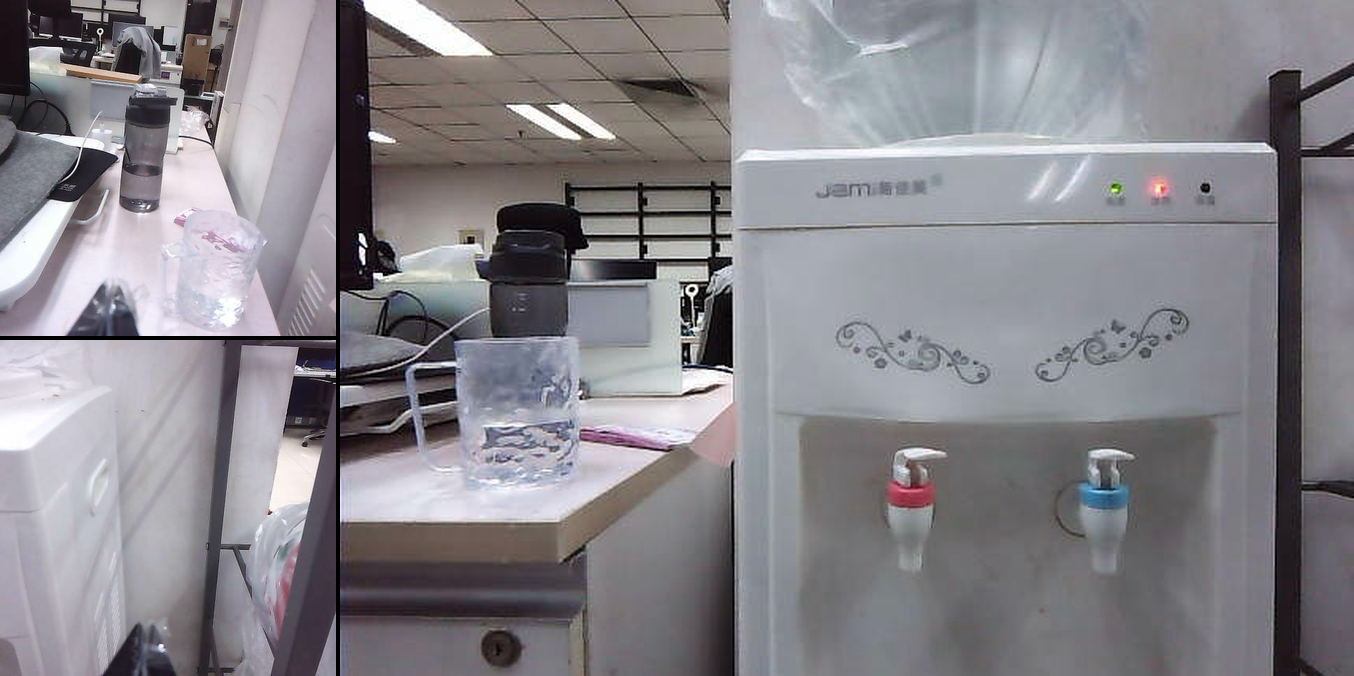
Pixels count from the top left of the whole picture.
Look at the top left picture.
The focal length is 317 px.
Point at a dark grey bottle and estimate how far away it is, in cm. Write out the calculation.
Position in the image: (143, 155)
Edges: (133, 211), (151, 96)
Apparent size = sqrt((151 - 133)^2 + (211 - 96)^2) = 116 px
Actual size ≈ 19.0 cm
Depth = focal length * actual size / apparent size = 317 * 19.0 / 116 = 51.9 cm
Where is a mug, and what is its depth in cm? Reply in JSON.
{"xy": [217, 273], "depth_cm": 29.8}
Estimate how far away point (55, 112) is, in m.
0.790
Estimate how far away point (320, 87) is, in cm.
44.6
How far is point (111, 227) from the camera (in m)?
0.482
